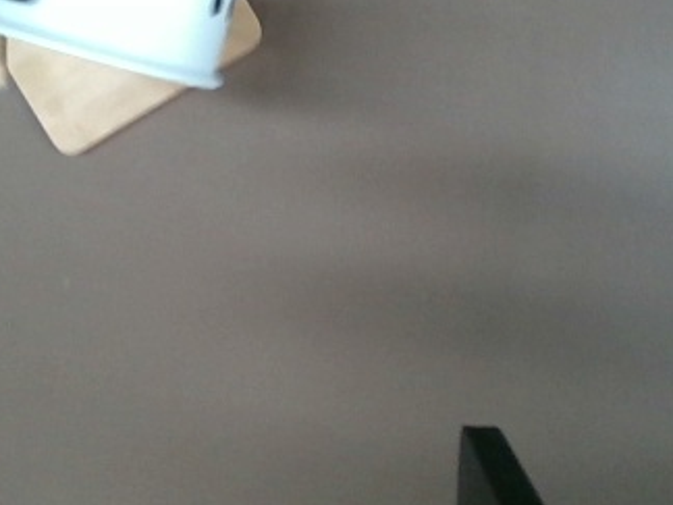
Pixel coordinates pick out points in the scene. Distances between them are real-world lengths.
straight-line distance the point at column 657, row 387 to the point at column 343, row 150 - 27.8 centimeters
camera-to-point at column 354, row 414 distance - 58.4 centimeters
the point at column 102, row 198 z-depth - 54.3 centimeters
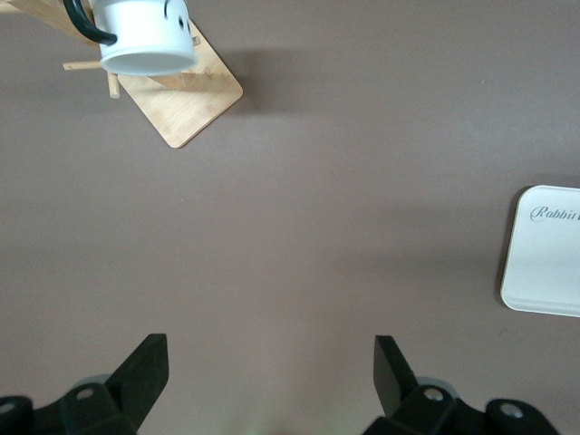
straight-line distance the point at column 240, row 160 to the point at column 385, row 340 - 51.2 centimeters
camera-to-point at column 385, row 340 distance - 14.4 centimeters
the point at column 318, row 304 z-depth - 64.6 centimeters
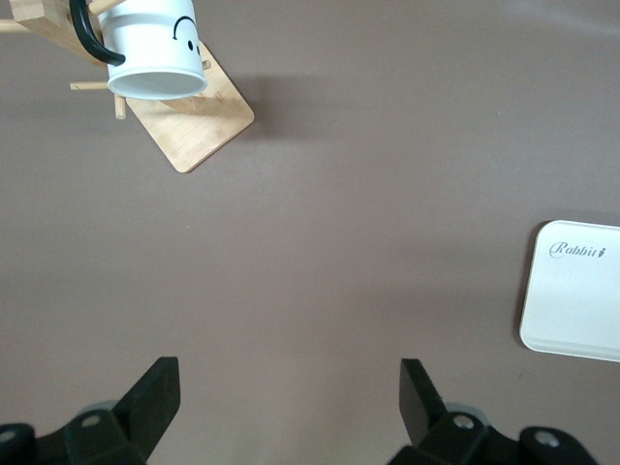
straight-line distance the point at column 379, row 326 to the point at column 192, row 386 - 35.2 centimeters
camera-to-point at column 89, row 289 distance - 66.6 centimeters
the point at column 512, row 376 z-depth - 64.0 centimeters
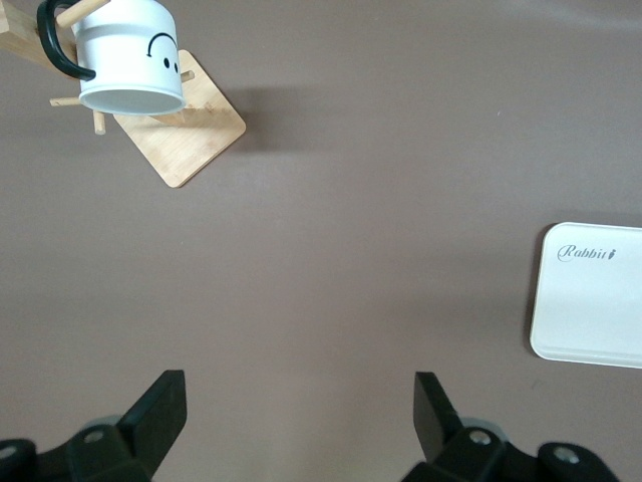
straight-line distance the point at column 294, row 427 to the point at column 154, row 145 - 52.3 centimeters
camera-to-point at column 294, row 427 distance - 66.3 centimeters
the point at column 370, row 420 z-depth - 65.5 centimeters
